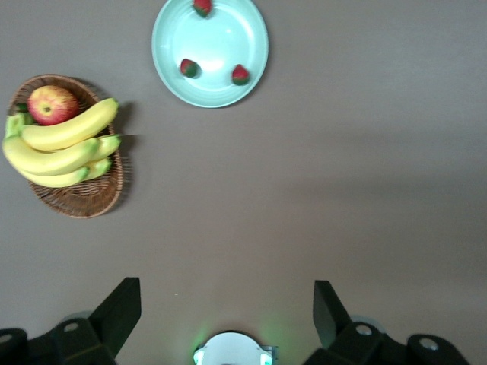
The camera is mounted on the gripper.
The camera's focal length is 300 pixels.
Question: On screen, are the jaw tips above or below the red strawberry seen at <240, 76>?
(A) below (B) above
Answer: (A) below

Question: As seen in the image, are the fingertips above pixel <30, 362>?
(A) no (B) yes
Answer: (B) yes

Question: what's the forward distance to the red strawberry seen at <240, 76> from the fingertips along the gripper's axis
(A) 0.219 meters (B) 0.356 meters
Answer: (B) 0.356 meters

